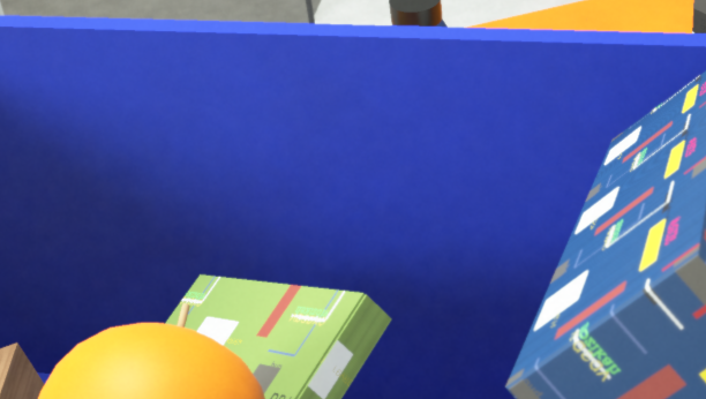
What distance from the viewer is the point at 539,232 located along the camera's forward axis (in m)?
0.540

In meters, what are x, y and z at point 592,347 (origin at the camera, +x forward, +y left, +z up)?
(0.296, -0.056, -0.035)

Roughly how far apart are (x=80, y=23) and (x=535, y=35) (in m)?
0.191

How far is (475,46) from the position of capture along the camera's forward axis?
1.602ft

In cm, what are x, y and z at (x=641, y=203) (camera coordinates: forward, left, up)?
(36.4, -8.3, -0.1)

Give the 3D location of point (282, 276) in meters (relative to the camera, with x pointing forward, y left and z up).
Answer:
(0.594, 0.033, -0.036)

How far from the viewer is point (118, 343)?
38.6 cm

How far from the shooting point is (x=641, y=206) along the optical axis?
1.181 feet

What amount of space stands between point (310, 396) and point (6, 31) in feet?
0.714

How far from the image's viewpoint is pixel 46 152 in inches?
22.86

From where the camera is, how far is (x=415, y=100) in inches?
20.15

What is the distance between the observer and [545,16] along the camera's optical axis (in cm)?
91.4

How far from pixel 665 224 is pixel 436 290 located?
25.8 centimetres

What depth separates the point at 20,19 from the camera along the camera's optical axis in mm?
543

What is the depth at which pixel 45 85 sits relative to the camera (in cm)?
55.5

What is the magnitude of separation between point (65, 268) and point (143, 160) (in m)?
0.091
